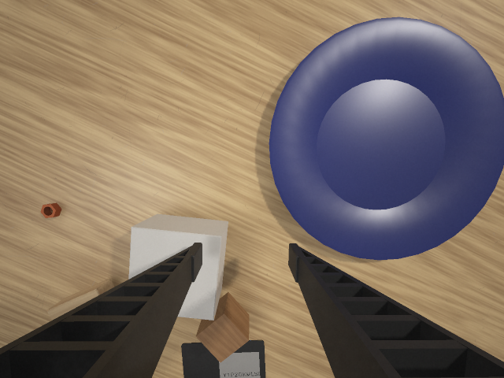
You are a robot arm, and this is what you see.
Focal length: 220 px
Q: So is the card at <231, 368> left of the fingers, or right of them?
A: Left
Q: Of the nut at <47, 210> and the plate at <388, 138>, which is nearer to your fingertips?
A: The plate
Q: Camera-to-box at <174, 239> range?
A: 16.5cm
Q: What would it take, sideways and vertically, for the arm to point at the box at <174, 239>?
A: 5.4cm to the left and 0.8cm up
